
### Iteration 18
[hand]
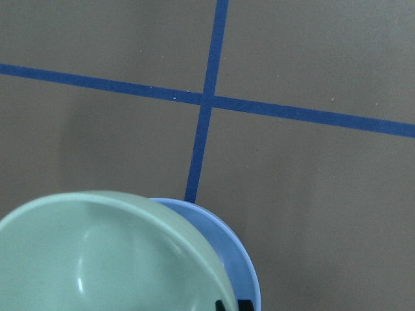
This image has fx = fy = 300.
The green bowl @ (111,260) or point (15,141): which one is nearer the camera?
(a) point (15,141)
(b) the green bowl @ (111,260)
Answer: b
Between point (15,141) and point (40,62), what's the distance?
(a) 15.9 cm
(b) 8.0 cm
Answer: b
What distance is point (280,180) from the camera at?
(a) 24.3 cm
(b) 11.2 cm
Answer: a

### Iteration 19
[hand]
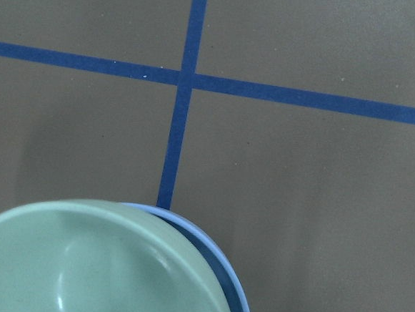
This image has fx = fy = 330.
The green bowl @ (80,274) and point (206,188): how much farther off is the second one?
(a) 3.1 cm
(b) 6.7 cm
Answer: a
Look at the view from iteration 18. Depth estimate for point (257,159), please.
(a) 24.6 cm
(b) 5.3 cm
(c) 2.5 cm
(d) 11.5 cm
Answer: a
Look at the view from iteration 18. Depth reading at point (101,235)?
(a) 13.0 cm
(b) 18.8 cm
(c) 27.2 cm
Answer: b
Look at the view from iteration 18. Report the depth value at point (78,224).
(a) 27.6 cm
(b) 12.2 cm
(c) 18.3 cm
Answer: c
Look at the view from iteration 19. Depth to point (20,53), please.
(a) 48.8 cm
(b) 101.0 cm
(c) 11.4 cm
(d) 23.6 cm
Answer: d
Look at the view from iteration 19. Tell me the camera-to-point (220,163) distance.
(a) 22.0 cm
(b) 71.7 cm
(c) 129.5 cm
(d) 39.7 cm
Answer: a
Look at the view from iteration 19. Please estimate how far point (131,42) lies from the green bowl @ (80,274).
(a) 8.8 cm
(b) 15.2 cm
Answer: b
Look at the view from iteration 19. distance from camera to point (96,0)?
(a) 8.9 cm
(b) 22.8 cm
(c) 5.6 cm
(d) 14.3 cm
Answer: b
